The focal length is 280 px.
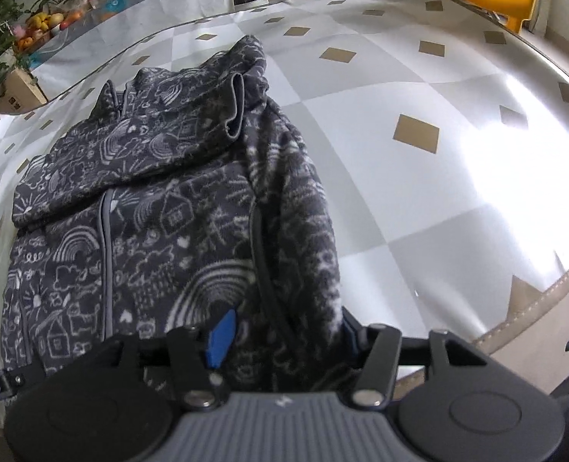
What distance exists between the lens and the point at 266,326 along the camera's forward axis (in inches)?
6.52

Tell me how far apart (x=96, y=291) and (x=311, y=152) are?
224 millimetres

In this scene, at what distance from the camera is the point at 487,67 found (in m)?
0.31

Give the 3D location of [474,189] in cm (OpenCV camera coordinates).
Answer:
(16.1, -3.8, 20.2)

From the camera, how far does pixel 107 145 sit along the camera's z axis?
0.29 meters

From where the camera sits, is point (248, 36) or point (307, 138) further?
point (248, 36)

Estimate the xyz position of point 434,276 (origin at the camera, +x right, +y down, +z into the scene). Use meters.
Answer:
(0.101, 0.029, 0.172)

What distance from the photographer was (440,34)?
0.37 metres

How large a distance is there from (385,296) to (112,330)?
7.84 inches

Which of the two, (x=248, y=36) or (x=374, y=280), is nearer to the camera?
(x=374, y=280)

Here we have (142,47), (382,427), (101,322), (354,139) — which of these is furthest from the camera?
(142,47)

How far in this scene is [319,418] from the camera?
1.89 inches

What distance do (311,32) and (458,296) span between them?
0.50 m

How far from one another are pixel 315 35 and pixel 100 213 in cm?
44.7

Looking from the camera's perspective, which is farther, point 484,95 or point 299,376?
point 484,95

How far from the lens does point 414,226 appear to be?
19.3cm

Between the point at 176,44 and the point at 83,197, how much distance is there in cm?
52.1

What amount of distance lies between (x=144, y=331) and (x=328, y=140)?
221 mm

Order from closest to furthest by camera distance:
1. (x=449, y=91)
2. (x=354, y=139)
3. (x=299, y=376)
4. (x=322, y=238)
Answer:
(x=299, y=376)
(x=322, y=238)
(x=354, y=139)
(x=449, y=91)

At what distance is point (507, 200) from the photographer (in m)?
0.19

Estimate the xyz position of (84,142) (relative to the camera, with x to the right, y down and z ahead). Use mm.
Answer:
(-273, -126, 309)

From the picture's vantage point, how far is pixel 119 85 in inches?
19.72

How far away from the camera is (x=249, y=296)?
0.18m
